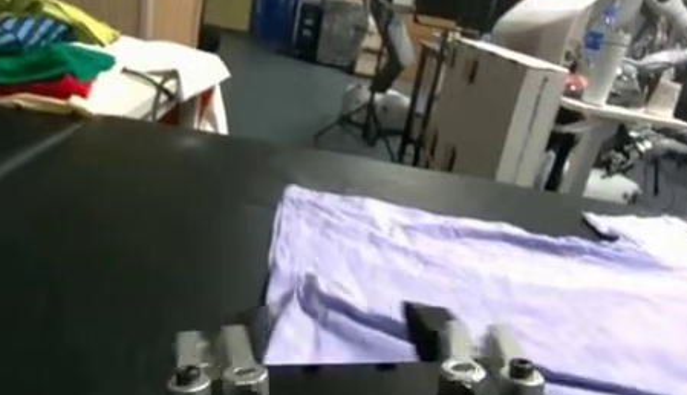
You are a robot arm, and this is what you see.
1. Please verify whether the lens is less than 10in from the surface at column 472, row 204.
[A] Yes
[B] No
[B]
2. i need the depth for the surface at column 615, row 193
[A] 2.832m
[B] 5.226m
[A]
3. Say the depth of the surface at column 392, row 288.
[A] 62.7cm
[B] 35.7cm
[B]
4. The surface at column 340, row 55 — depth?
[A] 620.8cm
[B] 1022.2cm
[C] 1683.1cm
[A]
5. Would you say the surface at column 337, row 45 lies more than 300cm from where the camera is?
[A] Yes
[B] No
[A]
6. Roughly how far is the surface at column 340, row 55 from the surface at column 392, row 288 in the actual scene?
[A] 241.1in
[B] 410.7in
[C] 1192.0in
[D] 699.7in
[A]
